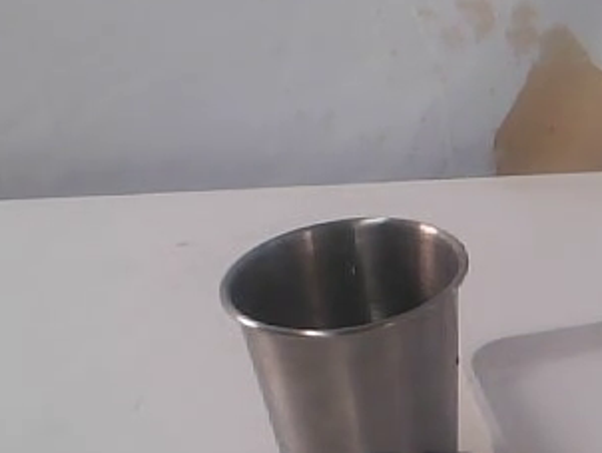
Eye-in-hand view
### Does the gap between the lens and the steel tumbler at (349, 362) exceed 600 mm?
No

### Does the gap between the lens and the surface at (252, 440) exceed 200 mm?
Yes

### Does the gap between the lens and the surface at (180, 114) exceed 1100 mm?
No

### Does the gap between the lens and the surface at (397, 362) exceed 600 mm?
No

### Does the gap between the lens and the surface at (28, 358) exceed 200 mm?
Yes

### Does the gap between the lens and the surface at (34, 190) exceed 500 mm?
Yes

